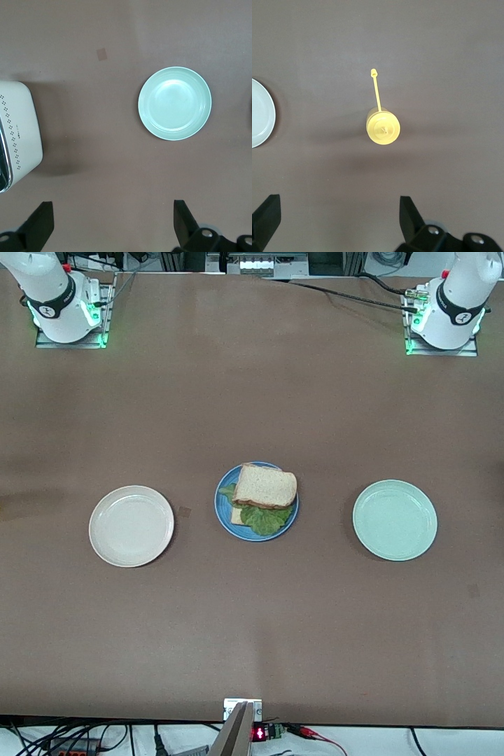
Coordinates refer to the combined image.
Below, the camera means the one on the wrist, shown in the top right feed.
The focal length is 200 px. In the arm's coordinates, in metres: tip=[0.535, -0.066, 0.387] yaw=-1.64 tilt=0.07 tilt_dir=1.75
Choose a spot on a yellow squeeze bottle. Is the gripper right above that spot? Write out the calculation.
Yellow squeeze bottle: pixel (384, 126)
Going straight down, the gripper lands at: (358, 130)
Error right in the image ≈ 0.052 m
Error up in the image ≈ 0.032 m
Image right, in the arm's axes = (cos(yaw), sin(yaw)) = (cos(-1.64), sin(-1.64)) = (-0.069, -0.998)
Image up, in the arm's axes = (-sin(yaw), cos(yaw)) = (0.998, -0.069)
Move = error right × image right + error up × image up = 0.052 × (-0.069, -0.998) + 0.032 × (0.998, -0.069) = (0.028, -0.054) m
New position = tip + move = (0.535, -0.066) + (0.028, -0.054) = (0.563, -0.120) m
Distance to move = √(0.028² + (-0.054)²) = 0.061 m
Lined up (within 0.02 m)? 0.061 ≥ 0.02, so no
